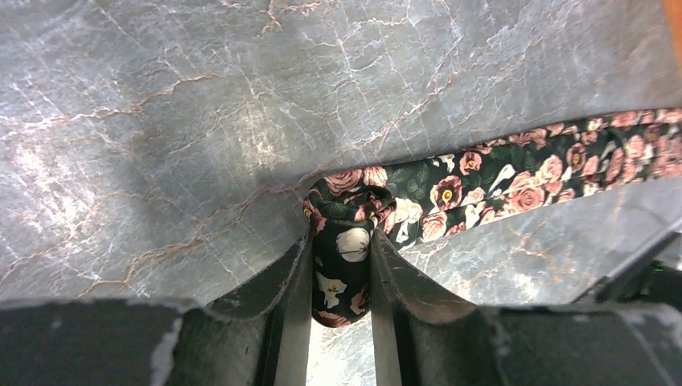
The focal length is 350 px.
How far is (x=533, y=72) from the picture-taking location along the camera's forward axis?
0.227 m

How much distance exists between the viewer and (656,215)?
40.3 centimetres

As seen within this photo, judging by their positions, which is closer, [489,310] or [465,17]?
[489,310]

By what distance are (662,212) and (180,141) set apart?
521mm

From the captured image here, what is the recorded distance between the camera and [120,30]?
0.369 ft

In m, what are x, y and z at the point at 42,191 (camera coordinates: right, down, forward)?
(-0.098, -0.001, 0.111)

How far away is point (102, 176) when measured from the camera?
4.67 inches

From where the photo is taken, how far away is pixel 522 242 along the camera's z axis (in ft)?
0.867

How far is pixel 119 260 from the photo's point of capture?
12.7 cm

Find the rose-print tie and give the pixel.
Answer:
(515,173)

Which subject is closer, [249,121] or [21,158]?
[21,158]

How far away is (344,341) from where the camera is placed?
7.60 inches

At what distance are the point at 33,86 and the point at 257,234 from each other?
89 mm

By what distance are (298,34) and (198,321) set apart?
13.2cm

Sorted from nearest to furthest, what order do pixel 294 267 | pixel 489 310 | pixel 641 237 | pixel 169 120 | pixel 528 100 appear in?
pixel 489 310 < pixel 294 267 < pixel 169 120 < pixel 528 100 < pixel 641 237

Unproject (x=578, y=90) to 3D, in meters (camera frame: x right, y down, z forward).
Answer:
(0.174, -0.078, 0.259)

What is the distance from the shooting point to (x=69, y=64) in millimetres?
108

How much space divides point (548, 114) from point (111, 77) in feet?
0.849
